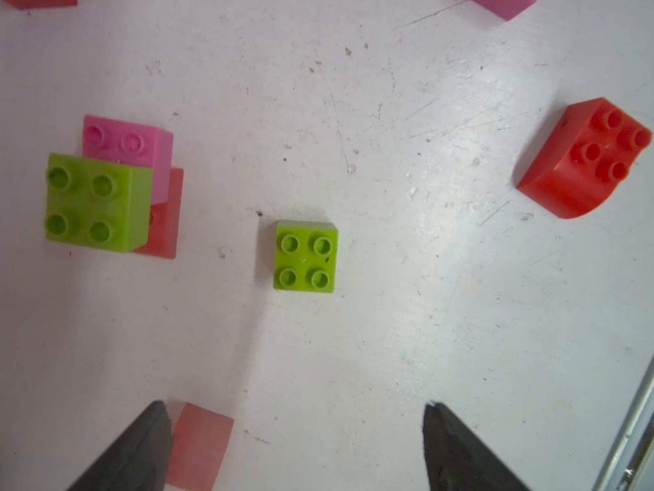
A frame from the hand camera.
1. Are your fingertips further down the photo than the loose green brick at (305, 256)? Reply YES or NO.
YES
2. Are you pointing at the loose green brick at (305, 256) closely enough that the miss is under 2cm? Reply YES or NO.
YES
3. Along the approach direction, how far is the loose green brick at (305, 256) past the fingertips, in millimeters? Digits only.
82
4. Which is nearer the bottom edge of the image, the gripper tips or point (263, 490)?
point (263, 490)
